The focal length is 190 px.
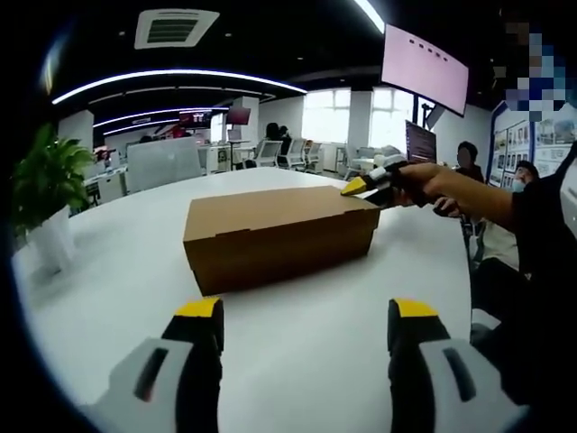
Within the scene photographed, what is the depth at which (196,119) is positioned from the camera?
106.13 inches

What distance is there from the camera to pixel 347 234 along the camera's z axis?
293mm

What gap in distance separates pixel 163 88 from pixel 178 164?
4.66 meters

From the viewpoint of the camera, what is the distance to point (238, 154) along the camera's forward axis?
12.874ft

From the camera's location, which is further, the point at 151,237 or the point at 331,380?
the point at 151,237

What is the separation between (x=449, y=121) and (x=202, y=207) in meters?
5.11

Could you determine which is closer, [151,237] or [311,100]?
[151,237]

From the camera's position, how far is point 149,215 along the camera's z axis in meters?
0.44

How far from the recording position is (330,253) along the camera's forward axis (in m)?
0.30

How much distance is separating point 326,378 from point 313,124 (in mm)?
6052

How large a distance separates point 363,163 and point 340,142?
10.502ft

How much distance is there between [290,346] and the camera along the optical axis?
170 millimetres

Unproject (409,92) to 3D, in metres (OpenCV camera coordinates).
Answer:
(0.534, -0.622, 0.674)

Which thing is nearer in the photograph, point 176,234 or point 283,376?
point 283,376

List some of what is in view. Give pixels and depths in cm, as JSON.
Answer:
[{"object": "white table", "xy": [315, 361], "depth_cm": 15.4}]

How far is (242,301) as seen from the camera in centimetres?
22.5

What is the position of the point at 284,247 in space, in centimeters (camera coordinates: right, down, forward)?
(-2.3, 3.8, 24.9)

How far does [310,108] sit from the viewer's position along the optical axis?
5.25 metres
